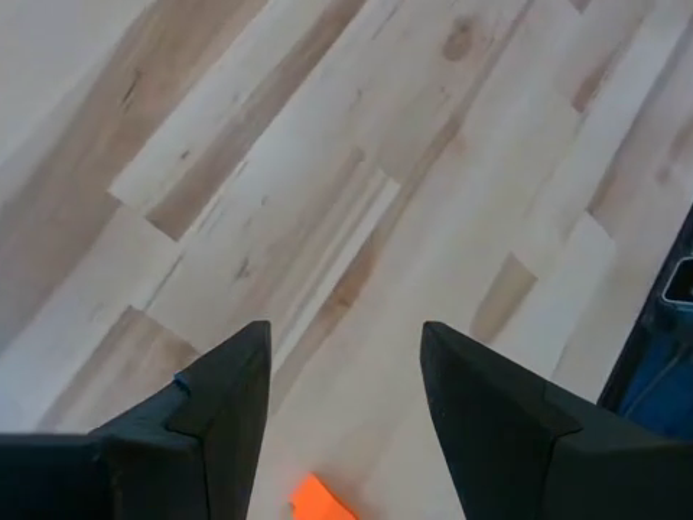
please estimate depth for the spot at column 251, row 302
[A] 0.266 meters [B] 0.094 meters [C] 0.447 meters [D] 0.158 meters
A
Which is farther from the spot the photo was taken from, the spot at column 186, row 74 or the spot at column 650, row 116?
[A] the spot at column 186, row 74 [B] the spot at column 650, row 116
B
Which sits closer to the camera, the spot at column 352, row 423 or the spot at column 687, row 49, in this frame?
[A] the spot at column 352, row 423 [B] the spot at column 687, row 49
A
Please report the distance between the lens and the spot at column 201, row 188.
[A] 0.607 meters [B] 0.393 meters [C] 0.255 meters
C
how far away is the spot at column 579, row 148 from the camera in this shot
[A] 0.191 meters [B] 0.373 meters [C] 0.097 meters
B
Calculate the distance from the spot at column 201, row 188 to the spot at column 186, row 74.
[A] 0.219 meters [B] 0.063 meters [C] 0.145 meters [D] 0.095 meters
B
